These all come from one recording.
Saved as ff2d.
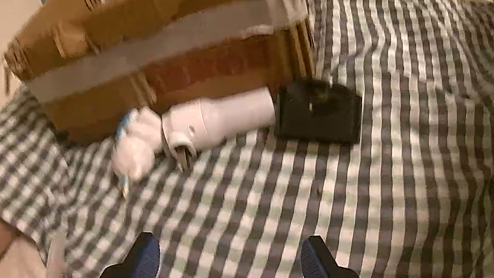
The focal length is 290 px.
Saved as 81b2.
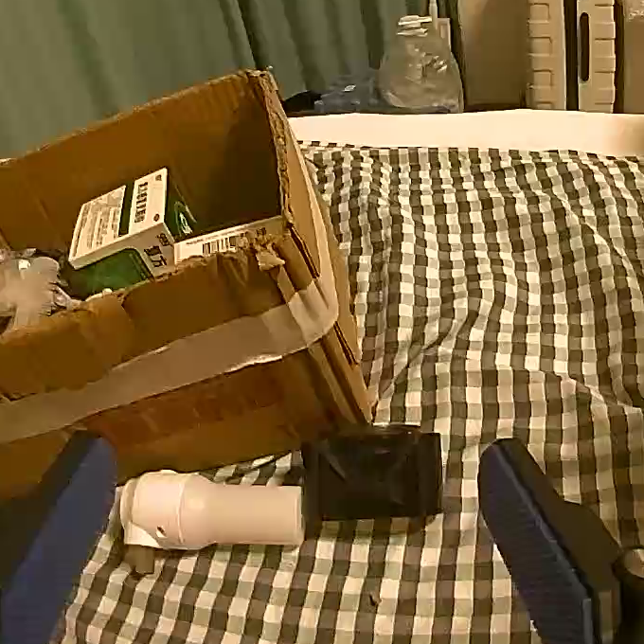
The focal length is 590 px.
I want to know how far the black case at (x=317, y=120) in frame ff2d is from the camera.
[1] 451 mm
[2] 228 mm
[2]
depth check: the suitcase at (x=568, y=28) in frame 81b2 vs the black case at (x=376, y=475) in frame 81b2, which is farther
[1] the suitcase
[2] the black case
[1]
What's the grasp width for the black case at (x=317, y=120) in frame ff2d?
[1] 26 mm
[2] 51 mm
[2]
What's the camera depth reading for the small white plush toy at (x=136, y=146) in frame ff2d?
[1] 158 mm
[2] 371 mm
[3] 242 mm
[3]
